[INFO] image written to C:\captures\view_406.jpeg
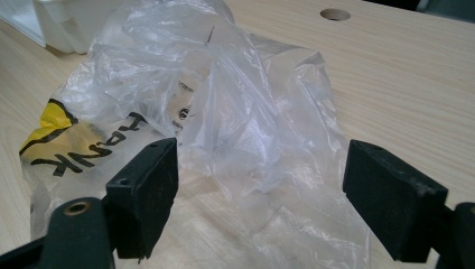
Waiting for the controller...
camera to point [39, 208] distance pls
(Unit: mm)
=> 150 millimeters
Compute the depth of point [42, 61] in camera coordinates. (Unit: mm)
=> 337 millimeters
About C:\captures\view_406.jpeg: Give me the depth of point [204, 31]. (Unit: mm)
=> 205 millimeters
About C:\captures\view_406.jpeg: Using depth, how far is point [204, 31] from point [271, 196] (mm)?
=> 144 millimeters
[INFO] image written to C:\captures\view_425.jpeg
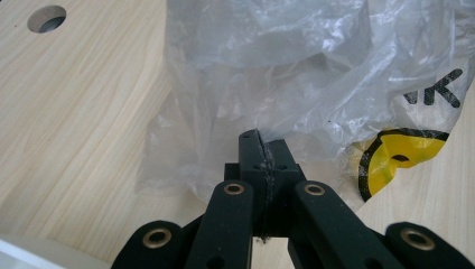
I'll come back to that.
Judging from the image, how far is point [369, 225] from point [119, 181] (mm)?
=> 223 millimeters
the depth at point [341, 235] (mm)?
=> 54 millimeters
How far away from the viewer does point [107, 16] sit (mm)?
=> 312 millimeters
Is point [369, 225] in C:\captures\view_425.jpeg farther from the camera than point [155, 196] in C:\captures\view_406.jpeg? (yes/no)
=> yes
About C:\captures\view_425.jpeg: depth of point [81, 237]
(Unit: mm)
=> 207 millimeters
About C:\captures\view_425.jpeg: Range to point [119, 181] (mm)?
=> 225 millimeters
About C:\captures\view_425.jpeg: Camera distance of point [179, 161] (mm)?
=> 227 millimeters
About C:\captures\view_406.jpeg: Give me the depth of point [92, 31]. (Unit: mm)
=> 322 millimeters
